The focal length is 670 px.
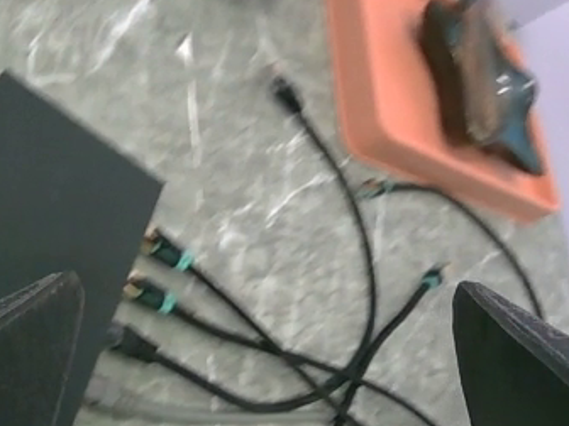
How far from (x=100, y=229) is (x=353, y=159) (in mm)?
272

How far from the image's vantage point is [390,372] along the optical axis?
49.6cm

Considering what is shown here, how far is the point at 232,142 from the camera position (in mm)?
451

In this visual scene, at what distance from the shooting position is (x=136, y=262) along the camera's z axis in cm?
36.3

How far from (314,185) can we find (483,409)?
38.2cm

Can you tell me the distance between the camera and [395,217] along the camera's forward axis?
0.57 meters

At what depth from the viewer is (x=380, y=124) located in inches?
20.71

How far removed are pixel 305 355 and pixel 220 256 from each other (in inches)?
3.28

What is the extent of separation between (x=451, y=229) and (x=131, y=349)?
388 mm

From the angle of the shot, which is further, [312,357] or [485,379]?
[312,357]

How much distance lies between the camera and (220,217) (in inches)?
16.60

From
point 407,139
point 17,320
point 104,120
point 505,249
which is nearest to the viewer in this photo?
point 17,320

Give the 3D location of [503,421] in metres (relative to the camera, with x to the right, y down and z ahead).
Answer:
(0.037, 0.035, 0.112)

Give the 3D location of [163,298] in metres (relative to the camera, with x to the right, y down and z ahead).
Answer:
(-0.064, 0.045, 0.353)

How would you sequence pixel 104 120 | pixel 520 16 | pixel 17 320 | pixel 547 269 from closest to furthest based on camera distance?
pixel 17 320 → pixel 104 120 → pixel 547 269 → pixel 520 16

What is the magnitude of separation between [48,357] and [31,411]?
12 mm

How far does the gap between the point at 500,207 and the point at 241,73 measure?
1.179ft

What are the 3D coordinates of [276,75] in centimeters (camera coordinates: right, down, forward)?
(-0.6, -10.6, 51.1)

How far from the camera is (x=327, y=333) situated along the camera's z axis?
45.9cm

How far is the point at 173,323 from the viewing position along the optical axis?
14.57 inches

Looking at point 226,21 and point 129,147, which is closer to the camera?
point 129,147

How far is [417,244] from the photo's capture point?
0.58 m

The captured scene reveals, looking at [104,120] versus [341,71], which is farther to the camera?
[341,71]
